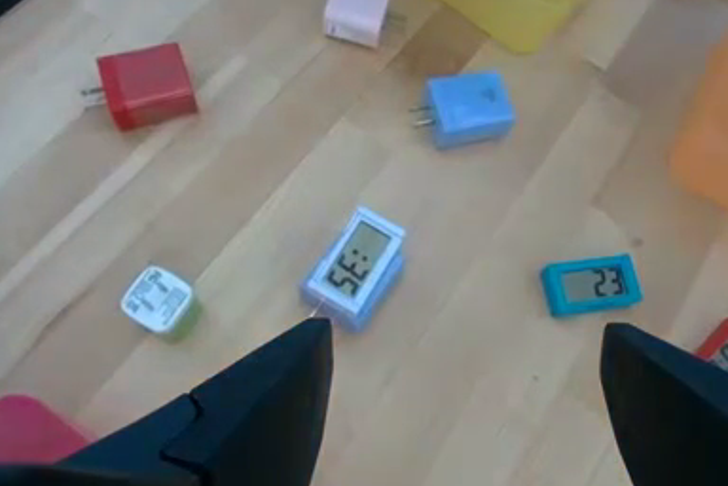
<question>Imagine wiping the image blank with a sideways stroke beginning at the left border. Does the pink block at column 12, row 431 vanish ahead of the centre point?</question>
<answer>Yes.</answer>
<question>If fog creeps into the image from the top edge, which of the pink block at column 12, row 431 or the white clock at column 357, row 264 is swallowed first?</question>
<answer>The white clock.</answer>
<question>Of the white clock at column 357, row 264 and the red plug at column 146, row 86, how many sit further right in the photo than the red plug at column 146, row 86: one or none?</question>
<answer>One.</answer>
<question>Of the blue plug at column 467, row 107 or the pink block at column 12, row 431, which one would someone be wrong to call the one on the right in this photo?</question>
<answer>The pink block.</answer>
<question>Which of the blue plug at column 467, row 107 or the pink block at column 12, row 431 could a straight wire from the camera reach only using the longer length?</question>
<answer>The blue plug.</answer>
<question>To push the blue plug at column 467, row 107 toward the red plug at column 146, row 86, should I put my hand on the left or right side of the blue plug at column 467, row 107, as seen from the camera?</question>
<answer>Right.</answer>
